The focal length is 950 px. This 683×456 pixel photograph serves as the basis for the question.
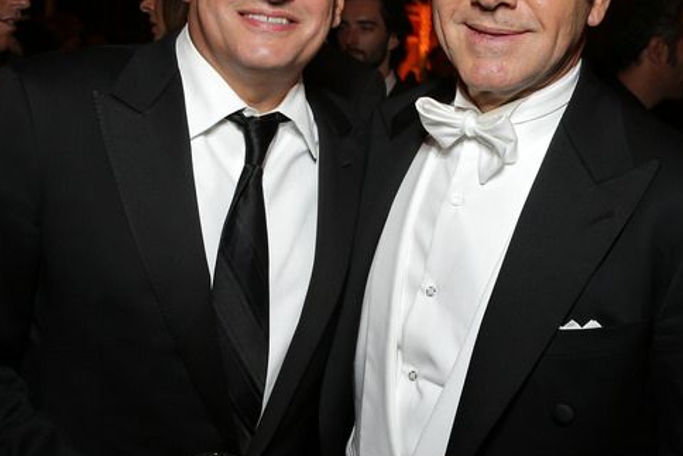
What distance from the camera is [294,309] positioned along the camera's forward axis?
1869 mm

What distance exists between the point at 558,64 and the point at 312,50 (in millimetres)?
494

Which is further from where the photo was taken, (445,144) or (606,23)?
(606,23)

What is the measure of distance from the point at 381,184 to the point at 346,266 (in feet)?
0.64

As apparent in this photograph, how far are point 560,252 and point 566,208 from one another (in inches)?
3.2

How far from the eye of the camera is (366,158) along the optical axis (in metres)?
2.08

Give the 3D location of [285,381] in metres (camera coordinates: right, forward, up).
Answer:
(-0.10, 1.80, -0.29)

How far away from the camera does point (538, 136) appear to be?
1.76 meters

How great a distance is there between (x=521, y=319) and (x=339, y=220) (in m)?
0.49

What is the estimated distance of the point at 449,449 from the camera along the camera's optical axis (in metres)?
1.62

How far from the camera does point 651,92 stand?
16.1 ft

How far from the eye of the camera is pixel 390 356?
5.91 ft

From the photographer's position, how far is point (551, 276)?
1.58m

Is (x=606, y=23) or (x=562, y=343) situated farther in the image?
(x=606, y=23)

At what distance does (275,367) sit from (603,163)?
73cm

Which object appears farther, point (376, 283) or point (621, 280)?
point (376, 283)

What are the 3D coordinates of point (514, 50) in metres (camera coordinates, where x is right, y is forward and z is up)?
(0.31, 1.71, 0.32)

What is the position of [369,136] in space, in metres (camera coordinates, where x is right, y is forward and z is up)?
(0.06, 2.14, 0.21)

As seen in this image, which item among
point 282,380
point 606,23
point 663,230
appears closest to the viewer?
point 663,230

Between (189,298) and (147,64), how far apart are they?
49 centimetres

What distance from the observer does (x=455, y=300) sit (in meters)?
1.72

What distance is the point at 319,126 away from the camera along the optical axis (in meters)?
2.02

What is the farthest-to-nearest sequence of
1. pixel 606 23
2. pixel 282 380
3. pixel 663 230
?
pixel 606 23
pixel 282 380
pixel 663 230
